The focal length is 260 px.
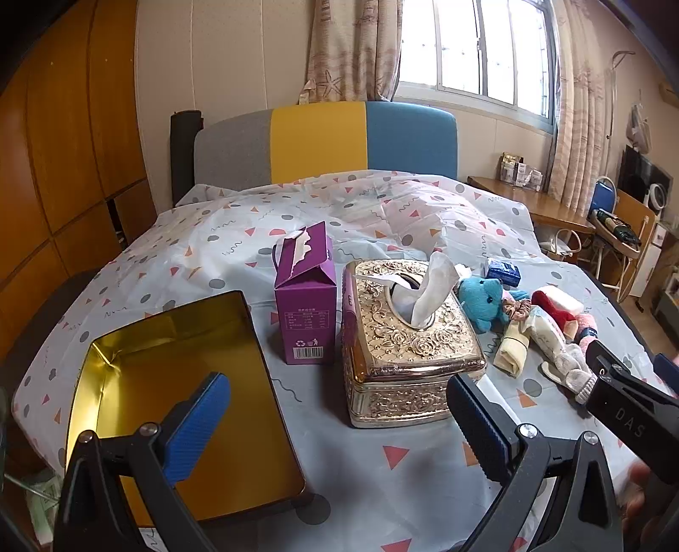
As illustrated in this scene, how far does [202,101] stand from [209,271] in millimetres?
1134

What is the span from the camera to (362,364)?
7.75 inches

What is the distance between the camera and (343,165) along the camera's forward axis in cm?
89.9

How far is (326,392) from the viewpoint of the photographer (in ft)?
0.903

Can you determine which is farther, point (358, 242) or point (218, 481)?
point (358, 242)

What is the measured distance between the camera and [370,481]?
0.634 feet

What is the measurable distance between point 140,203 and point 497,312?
5.373 feet

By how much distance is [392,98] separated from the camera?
90.5 cm

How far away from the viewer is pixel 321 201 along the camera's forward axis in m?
0.833

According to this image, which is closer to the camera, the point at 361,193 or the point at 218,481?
the point at 218,481

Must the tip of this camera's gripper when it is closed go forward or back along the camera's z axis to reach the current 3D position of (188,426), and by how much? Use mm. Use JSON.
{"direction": "back", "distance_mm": 60}

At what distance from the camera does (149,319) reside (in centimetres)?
30.2

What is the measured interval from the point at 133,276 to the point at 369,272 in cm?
54.5

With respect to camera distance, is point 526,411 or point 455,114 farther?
point 455,114

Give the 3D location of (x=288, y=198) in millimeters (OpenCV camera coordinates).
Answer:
(-156, -312, 782)

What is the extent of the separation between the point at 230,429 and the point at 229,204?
0.617 meters

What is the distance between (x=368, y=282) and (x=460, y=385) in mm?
184

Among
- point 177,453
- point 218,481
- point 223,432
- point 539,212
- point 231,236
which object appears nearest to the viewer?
point 177,453

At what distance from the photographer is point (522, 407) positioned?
0.235m

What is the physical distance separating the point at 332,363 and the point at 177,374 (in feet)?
0.676

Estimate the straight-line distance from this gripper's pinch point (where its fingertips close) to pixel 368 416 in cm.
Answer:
12.0

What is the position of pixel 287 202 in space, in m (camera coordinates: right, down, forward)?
(-0.148, -0.281, 0.737)

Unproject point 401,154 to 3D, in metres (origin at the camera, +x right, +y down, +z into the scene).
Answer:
(0.244, -0.543, 0.868)

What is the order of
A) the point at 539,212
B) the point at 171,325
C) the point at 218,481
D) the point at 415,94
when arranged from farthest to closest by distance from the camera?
the point at 415,94 → the point at 539,212 → the point at 171,325 → the point at 218,481

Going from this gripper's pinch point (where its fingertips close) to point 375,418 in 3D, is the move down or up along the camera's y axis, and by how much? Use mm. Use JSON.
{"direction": "down", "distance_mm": 77}

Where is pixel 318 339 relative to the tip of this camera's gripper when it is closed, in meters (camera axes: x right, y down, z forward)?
(-0.020, 0.011, 0.150)

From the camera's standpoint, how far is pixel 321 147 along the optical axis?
87.4cm
